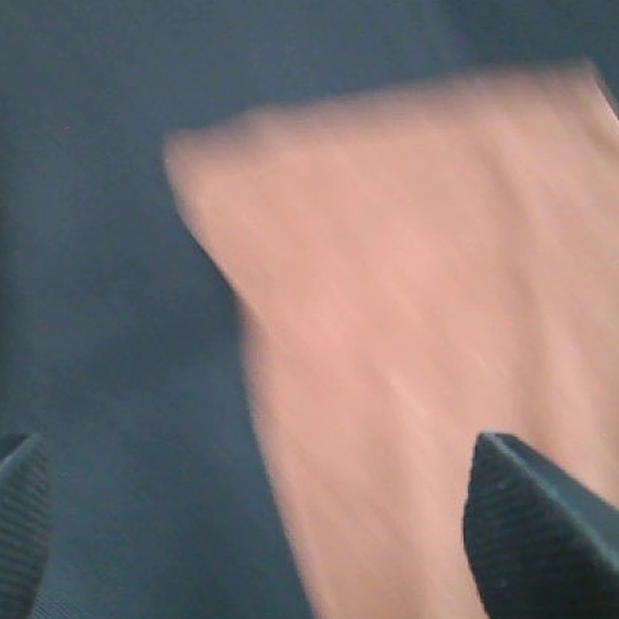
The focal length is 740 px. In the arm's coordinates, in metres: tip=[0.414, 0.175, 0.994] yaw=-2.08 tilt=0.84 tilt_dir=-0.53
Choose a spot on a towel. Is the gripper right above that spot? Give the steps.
Towel: at (486, 311)
Going straight down, the gripper lands at: (231, 614)
Offset right in the picture ≈ 0.159 m
Offset up in the picture ≈ 0.177 m
Picture right, in the arm's axes = (cos(yaw), sin(yaw)) = (cos(-2.08), sin(-2.08)) = (-0.487, -0.873)
Picture up, in the arm's axes = (-sin(yaw), cos(yaw)) = (0.873, -0.487)
Move = offset right × picture right + offset up × picture up = 0.159 × (-0.487, -0.873) + 0.177 × (0.873, -0.487) = (0.077, -0.225) m
New position = tip + move = (0.414, 0.175) + (0.077, -0.225) = (0.491, -0.050) m
Distance to move = √(0.077² + (-0.225)²) = 0.238 m
Lined up (within 0.02 m)? 0.238 ≥ 0.02, so no
